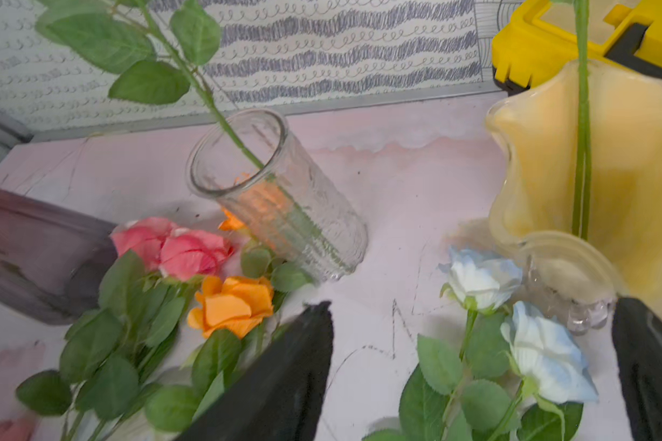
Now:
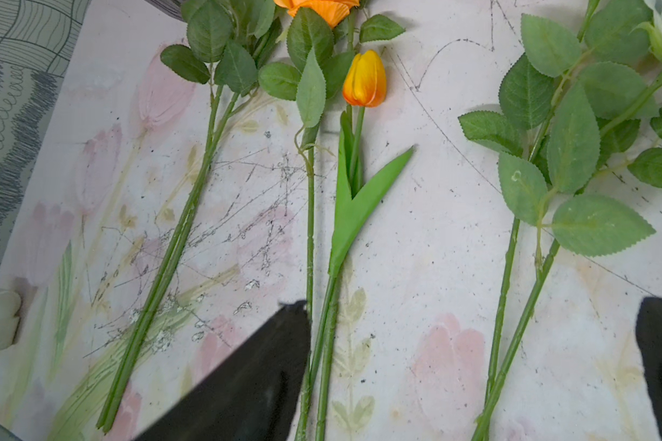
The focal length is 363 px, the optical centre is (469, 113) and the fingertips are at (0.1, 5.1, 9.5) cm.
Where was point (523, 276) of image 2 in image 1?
out of view
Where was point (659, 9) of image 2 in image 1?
[512, 340]
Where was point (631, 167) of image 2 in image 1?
out of view
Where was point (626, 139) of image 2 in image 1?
out of view
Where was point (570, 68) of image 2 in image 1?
[456, 388]
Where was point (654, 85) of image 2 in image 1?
[514, 403]
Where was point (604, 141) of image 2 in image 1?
out of view
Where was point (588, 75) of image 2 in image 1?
[469, 393]
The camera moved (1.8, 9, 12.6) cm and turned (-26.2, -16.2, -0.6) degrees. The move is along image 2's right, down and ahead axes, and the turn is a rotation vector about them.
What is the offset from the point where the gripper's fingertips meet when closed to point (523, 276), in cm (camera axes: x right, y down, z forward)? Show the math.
In image 1: out of view, so can't triangulate
Estimated depth ≈ 24.8 cm
Right of the camera ≈ 3.7 cm
Down from the camera ≈ 10.4 cm
Offset = (right, down, depth) − fingertips = (3.7, 10.4, 24.8) − (0.1, 5.1, 9.5) = (3.6, 5.3, 15.3) cm
Between the fingers? no
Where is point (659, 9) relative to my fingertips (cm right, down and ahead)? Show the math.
In image 1: (512, 340)
Lens distortion: small, but non-square pixels can throw off triangulation
Estimated depth ≈ 21.9 cm
Right of the camera ≈ 11.5 cm
Down from the camera ≈ -5.8 cm
Offset = (right, down, depth) − fingertips = (11.5, -5.8, 21.9) − (0.1, 5.1, 9.5) = (11.4, -10.9, 12.4) cm
Between the fingers? no
